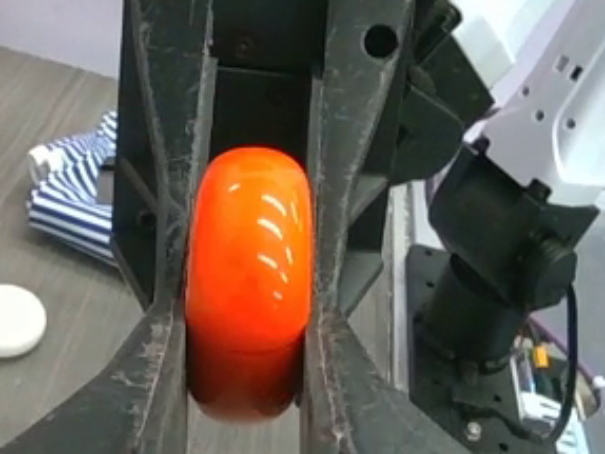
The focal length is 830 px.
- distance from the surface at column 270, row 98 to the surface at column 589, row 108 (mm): 284
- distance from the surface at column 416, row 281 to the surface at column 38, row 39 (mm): 442
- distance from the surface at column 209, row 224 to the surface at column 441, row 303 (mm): 435
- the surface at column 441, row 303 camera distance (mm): 548
